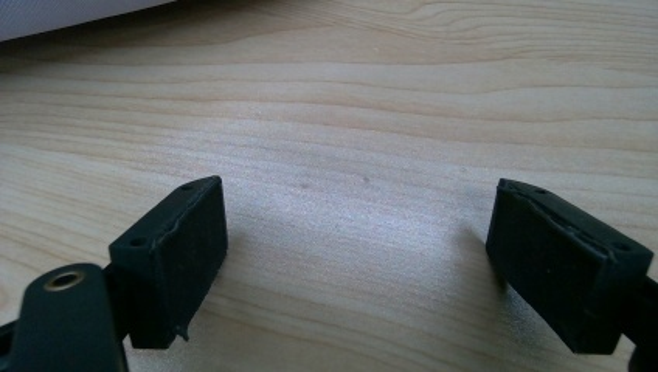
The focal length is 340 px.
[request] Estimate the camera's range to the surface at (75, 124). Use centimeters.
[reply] The camera is 12.3 centimeters from the surface at (75, 124).
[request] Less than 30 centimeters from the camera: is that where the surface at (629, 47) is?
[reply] yep
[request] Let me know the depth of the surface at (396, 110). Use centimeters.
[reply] 12.6 centimeters from the camera.
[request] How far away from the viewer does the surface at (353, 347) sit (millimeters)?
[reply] The depth is 89 millimeters.
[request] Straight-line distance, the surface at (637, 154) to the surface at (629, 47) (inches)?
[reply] Straight line: 2.2 inches.
